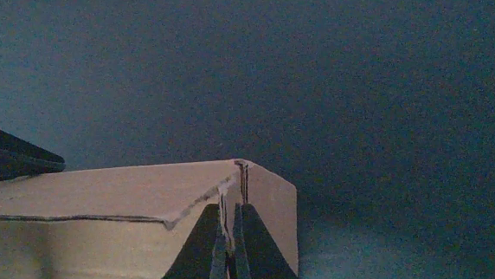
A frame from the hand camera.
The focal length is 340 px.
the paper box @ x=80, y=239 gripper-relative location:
0.05 metres left / 0.02 metres down / 0.01 metres forward
